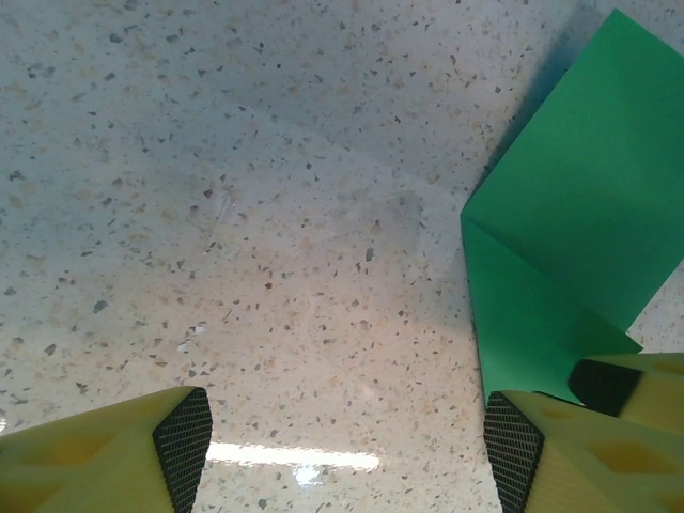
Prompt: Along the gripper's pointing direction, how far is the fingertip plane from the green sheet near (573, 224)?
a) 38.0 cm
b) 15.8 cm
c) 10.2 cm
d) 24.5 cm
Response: c

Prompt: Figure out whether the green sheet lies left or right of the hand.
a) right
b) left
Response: a

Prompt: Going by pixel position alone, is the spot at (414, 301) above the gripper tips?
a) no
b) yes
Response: b

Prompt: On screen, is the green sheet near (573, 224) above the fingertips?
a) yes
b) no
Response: a

